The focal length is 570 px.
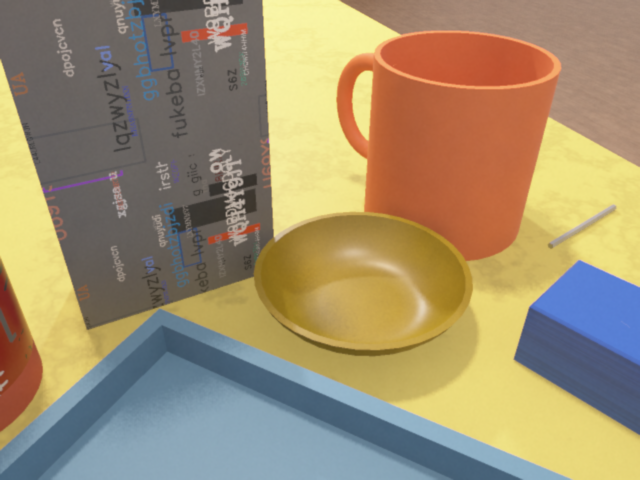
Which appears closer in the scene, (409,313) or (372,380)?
(372,380)

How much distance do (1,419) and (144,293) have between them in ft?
0.240

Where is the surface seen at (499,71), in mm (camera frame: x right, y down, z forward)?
(98, -92, 309)

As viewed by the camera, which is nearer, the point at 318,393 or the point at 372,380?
the point at 318,393

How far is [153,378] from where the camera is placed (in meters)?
0.223

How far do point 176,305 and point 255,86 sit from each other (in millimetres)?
107

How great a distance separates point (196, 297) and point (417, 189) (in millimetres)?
118

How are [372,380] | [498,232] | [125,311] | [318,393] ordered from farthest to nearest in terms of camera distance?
[498,232] > [125,311] > [372,380] > [318,393]

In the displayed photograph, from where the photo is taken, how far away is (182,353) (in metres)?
0.230

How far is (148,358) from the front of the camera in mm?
225

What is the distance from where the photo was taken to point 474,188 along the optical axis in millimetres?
267

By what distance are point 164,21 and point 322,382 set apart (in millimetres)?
139

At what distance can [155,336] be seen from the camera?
0.738 ft

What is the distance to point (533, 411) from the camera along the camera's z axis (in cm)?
21.6

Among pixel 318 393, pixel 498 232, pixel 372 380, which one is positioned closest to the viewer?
pixel 318 393

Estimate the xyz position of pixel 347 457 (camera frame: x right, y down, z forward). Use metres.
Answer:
(0.010, 0.075, 0.196)

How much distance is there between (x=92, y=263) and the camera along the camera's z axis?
9.15 inches

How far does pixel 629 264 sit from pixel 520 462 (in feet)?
0.523

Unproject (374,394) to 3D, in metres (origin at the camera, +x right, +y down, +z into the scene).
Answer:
(0.021, 0.061, 0.222)

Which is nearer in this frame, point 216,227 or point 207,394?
point 207,394

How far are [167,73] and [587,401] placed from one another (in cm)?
20.1

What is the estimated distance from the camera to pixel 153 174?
0.738ft

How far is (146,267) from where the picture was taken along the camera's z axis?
24.6 cm
